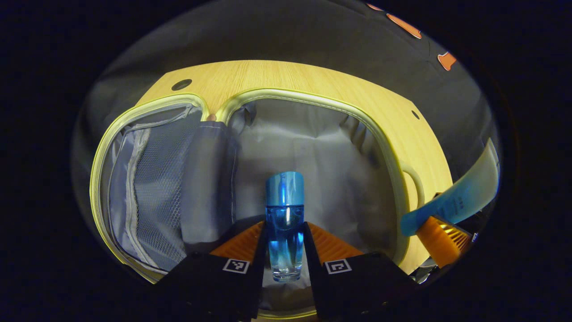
Q: Compared to the spot at pixel <244, 192>, how much farther from the lens is the wooden table located at <277, 76>? Answer in meters. A rough figure will do. Tell me briefly.
A: Approximately 0.14 m.
Q: How far off is the open suitcase located at <313, 134> from whoever took this picture? Answer in meters. A rough figure will do. Tell me briefly.
A: About 0.23 m.
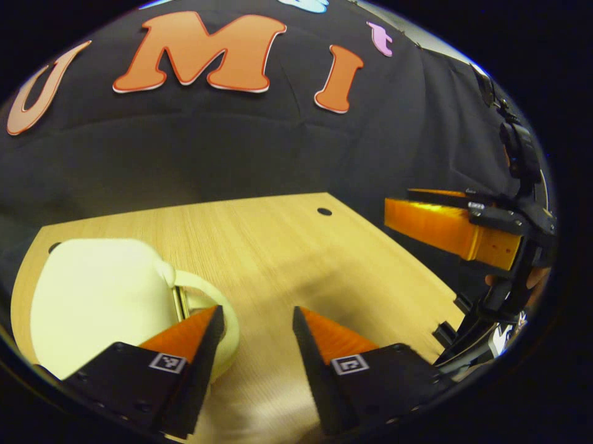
Q: Compared to the spot at pixel <332, 300>, how much farther from the lens is the spot at pixel <363, 256>? Answer in meters. A rough figure will do. Tell me briefly.
A: Approximately 0.15 m.
Q: How far off is the wooden table located at <298, 259> from whoever took this picture? Answer in meters. A rough figure will do. Tell me briefly.
A: About 0.54 m.
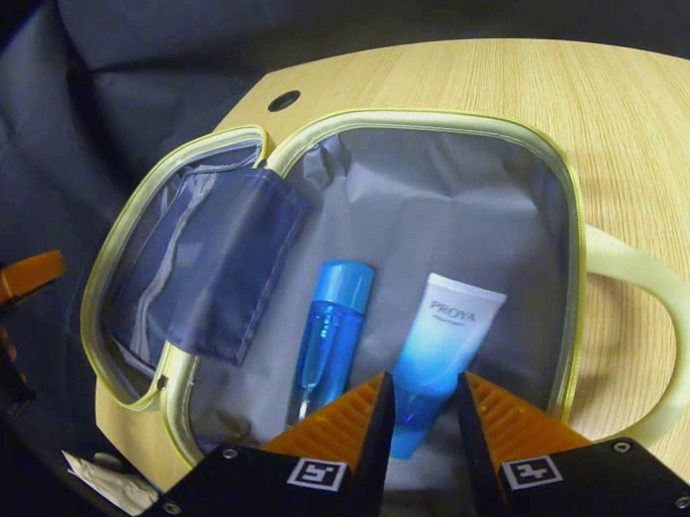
Q: How far off is the yellow-rimmed suitcase located at <573, 200> from whoever took this picture? Answer in meters. A rough figure will do. Tell me briefly.
A: About 0.12 m.
